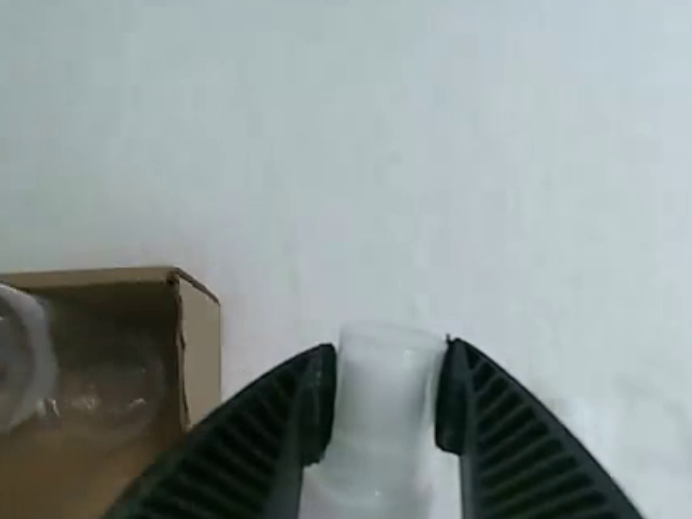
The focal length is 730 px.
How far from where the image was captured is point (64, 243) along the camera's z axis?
0.275 meters

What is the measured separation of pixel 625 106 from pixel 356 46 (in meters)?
0.104

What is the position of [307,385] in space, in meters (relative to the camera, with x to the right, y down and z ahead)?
(-0.007, 0.022, 0.130)

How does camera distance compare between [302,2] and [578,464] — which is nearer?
[578,464]

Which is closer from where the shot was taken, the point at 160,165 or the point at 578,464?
the point at 578,464

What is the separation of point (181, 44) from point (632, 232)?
0.597ft

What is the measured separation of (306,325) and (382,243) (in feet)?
0.132

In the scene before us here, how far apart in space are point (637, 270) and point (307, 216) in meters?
0.121

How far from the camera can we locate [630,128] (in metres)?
0.268

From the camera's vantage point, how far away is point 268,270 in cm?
26.8

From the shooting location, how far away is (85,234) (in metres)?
0.276

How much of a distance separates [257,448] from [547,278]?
6.71 inches

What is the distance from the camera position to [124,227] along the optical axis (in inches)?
10.84

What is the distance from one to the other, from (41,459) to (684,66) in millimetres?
269

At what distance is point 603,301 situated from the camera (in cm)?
25.5

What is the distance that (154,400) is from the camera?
0.851ft

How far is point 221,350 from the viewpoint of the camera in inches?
10.34

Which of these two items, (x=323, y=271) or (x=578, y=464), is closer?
(x=578, y=464)

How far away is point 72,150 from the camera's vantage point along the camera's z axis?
0.283 metres

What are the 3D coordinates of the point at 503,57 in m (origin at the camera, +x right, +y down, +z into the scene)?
(0.060, -0.076, 0.278)

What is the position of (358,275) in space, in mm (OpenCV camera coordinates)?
(4, 6, 265)
